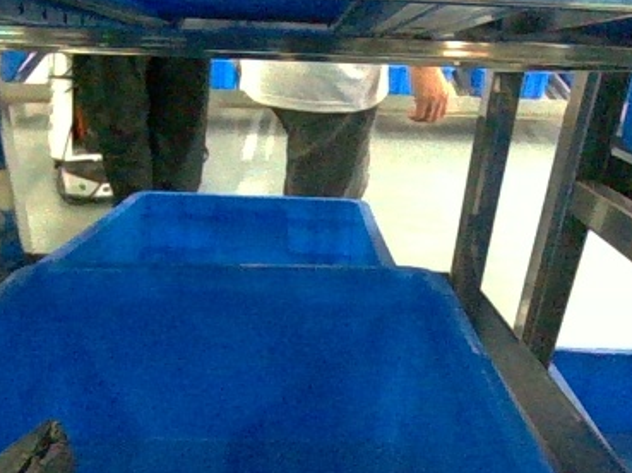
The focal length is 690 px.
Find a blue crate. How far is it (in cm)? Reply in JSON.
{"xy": [196, 228], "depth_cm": 100.6}
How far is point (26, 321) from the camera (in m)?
0.516
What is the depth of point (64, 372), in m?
0.561
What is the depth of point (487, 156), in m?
0.931
